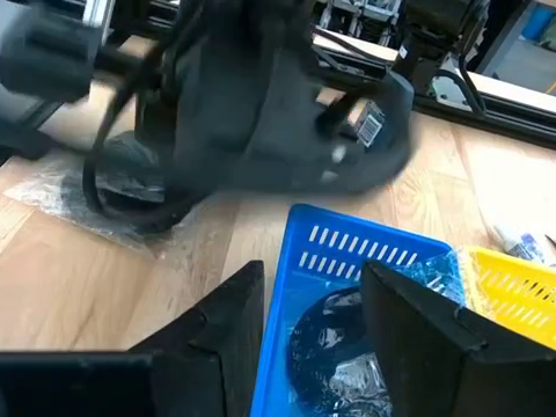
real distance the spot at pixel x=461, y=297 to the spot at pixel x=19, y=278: 26.6 cm
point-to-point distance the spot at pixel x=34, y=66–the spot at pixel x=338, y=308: 18.6 cm
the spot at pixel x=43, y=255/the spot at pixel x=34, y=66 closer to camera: the spot at pixel x=34, y=66
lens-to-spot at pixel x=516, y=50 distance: 338.0 cm
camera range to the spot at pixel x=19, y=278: 22.8 cm
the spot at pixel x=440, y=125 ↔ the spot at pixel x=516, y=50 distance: 374.0 cm
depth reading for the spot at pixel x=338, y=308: 21.3 cm
